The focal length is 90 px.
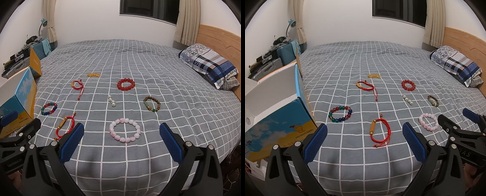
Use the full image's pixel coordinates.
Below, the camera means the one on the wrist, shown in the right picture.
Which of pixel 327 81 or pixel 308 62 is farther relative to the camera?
pixel 308 62

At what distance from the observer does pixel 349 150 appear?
0.17 metres

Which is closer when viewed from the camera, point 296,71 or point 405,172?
point 405,172

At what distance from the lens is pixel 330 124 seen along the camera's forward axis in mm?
226

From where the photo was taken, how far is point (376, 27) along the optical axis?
93.4cm

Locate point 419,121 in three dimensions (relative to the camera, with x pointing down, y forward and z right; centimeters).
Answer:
(6.4, 22.4, 15.6)

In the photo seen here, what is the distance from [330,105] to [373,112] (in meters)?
0.13

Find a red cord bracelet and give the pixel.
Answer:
(379, 132)

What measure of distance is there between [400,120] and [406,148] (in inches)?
3.44

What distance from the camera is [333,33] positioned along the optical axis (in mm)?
958

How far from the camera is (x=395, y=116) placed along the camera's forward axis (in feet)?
0.81

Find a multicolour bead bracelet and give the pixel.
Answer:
(340, 114)

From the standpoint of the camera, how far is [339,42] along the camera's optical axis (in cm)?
101.5

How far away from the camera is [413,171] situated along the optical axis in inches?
4.96

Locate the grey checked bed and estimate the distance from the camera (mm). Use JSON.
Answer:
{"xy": [380, 60], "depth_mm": 669}

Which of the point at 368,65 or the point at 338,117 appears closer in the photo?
the point at 338,117

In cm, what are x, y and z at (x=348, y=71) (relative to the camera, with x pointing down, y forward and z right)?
(-14.5, 47.2, -8.9)

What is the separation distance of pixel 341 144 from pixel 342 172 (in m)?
0.07

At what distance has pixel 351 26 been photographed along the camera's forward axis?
0.92 meters
